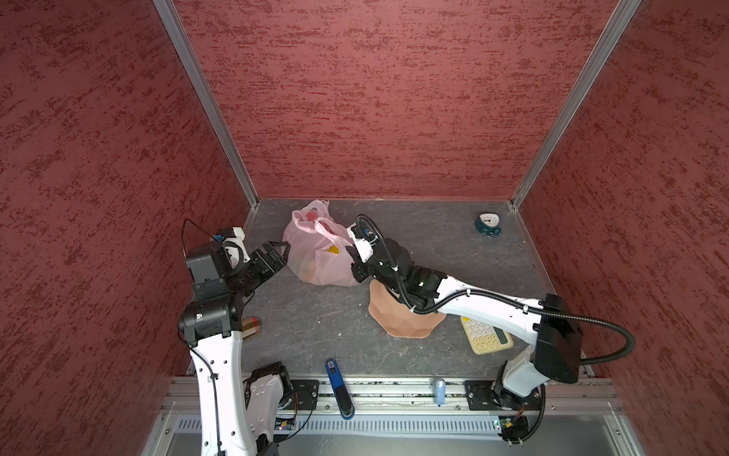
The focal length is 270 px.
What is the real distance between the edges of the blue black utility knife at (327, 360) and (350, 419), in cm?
15.6
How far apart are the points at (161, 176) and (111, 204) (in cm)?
16.3
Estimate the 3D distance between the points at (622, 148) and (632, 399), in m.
0.664
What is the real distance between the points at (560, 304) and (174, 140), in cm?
100.3
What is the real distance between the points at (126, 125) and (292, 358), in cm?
72.4
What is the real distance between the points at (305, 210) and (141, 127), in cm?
44.1
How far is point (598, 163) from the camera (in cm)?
82.6
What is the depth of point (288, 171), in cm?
115.6
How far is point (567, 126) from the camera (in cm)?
95.9
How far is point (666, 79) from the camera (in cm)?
63.6
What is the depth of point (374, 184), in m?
1.204
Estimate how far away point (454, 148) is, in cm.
106.3
